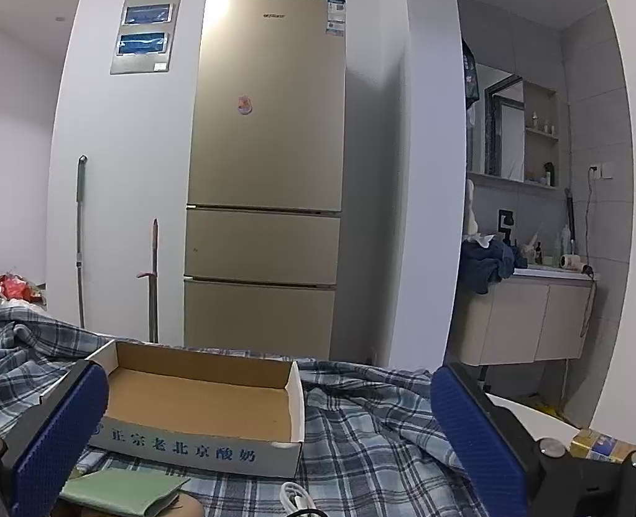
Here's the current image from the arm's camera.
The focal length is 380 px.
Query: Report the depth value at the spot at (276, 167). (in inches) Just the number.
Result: 49.2
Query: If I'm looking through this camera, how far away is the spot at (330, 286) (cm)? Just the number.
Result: 131.6
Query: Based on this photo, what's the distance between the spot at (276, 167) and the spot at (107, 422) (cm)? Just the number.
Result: 108.1
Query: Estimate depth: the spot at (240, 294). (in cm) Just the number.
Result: 128.2
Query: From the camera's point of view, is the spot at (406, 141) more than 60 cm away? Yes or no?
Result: Yes
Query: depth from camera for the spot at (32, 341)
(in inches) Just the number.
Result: 16.0
